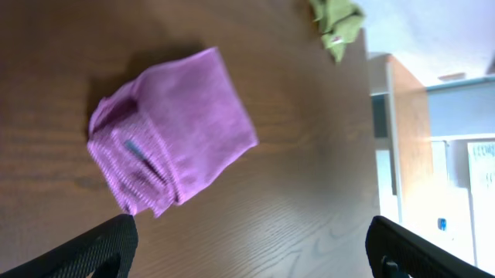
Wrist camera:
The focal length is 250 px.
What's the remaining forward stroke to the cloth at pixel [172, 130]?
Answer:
The axial distance from the jaws to the cloth at pixel [172, 130] is 121mm.
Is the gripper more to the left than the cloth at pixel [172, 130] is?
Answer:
nope
